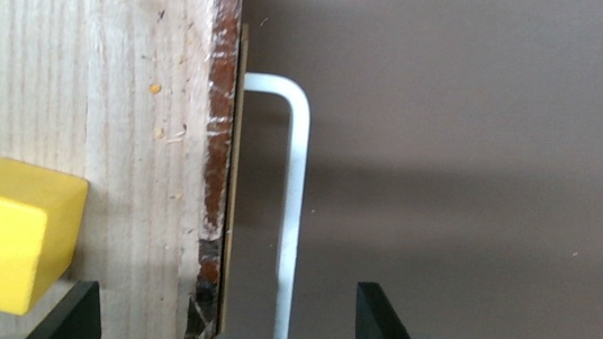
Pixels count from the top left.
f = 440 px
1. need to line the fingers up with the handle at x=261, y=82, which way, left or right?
right
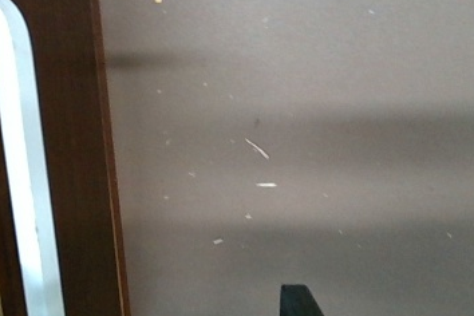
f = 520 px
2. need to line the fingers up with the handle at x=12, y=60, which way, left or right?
left
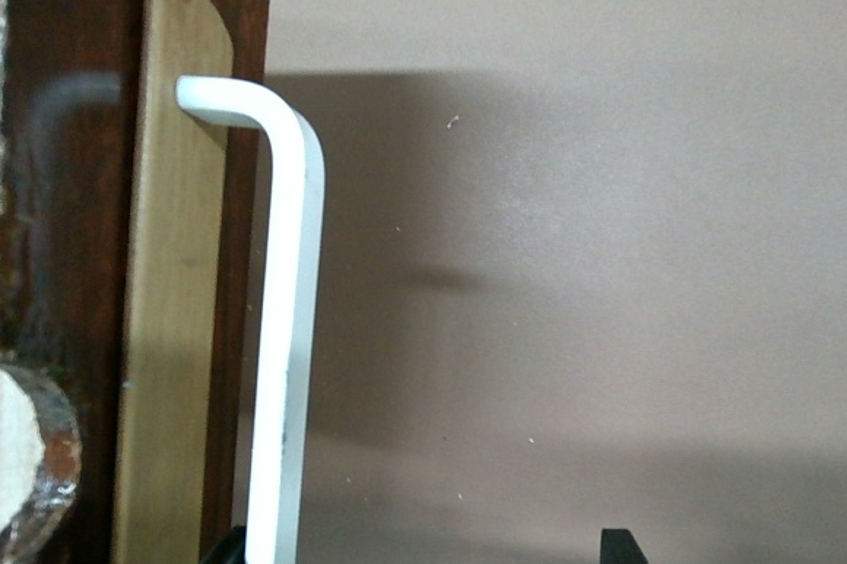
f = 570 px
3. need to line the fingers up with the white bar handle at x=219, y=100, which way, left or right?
left
